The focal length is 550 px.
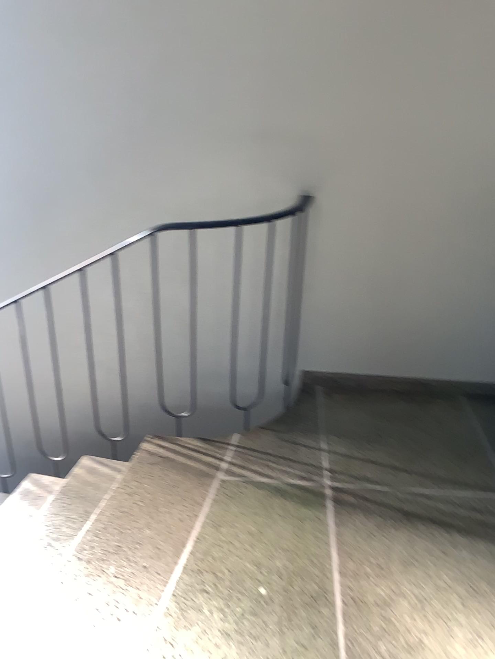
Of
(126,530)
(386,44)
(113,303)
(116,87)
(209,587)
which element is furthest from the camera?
(113,303)

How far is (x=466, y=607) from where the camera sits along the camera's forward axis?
1.61 meters

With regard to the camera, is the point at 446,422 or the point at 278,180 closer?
the point at 278,180

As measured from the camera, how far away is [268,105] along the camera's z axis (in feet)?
7.09

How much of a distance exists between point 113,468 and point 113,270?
89 cm

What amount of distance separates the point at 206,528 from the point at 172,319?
1.06 meters

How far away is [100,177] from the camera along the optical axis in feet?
7.68

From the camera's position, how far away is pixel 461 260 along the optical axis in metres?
2.36

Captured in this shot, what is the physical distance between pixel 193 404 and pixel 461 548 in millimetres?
1437

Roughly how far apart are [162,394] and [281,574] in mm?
1290

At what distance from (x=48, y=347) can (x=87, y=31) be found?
1427 mm

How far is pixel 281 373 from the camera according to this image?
267 cm

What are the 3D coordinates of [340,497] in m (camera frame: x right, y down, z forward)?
(0.34, 0.62, 2.01)

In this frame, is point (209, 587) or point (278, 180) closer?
point (209, 587)

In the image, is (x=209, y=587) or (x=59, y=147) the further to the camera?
(x=59, y=147)

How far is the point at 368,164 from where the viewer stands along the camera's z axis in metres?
2.23

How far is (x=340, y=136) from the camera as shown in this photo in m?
2.19

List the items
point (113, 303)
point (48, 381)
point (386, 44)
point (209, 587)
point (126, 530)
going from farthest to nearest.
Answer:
point (48, 381) → point (113, 303) → point (386, 44) → point (126, 530) → point (209, 587)

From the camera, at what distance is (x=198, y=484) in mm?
2055

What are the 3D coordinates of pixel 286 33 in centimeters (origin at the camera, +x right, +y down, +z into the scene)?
(14, -110, 205)

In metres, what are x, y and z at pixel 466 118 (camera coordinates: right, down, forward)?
(0.84, -0.81, 2.12)

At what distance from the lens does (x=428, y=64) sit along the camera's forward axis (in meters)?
2.05

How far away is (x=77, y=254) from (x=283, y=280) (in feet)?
3.11
